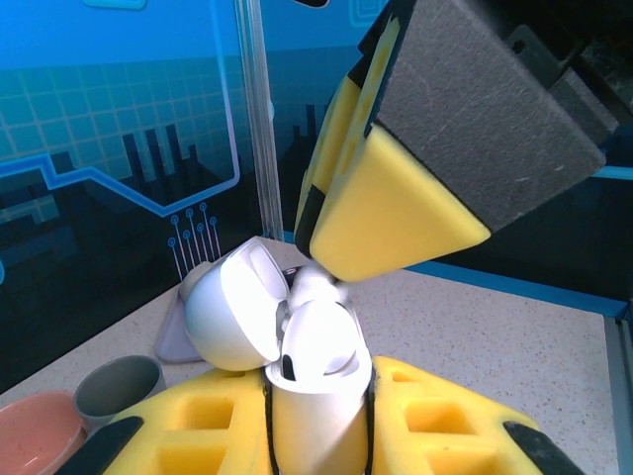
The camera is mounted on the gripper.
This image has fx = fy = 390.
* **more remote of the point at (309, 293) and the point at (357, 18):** the point at (357, 18)
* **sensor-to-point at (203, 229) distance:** 0.798 metres
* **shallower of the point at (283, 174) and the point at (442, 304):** the point at (442, 304)
